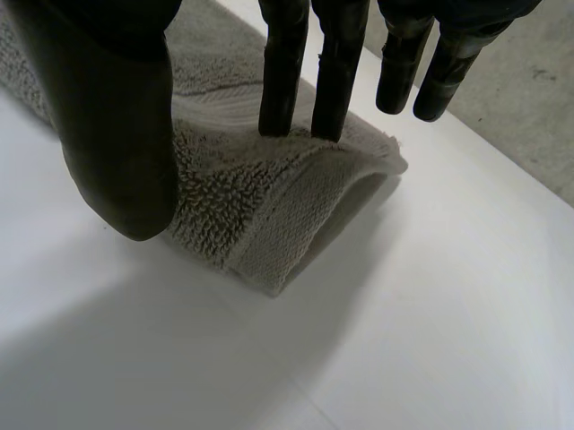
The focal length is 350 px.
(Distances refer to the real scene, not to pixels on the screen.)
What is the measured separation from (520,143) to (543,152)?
3.2 centimetres

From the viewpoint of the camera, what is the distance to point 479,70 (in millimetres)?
512

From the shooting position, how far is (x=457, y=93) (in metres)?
0.54

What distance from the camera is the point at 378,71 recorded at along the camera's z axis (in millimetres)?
537

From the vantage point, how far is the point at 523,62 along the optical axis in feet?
1.58

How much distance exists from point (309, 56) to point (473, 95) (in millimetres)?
259

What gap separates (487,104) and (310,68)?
0.28m

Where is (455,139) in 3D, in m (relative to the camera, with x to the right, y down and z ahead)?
(0.238, -0.101, 0.488)

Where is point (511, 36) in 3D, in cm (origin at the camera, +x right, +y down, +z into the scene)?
(31.2, -24.2, 48.0)

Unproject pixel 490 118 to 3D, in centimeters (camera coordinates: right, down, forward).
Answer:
(30.9, -14.0, 52.6)

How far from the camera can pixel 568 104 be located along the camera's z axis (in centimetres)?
47.1

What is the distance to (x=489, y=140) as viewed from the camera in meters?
0.54

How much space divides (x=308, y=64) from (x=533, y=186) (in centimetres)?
35.8

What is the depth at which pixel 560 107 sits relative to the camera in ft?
1.56

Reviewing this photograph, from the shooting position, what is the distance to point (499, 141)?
529 mm

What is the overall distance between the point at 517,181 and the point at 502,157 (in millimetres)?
49

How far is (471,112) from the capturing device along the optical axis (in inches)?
21.11

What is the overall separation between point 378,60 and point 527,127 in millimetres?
242
